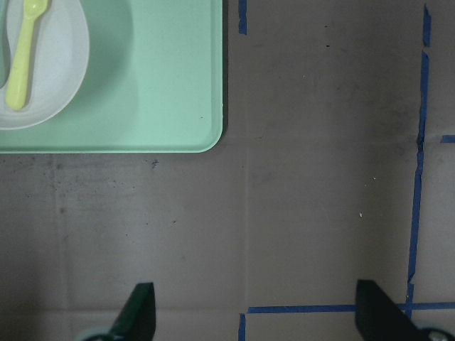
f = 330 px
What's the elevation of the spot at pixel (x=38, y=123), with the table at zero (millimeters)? 20
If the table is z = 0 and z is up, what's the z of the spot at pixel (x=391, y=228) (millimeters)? 0
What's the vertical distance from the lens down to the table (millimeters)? 431
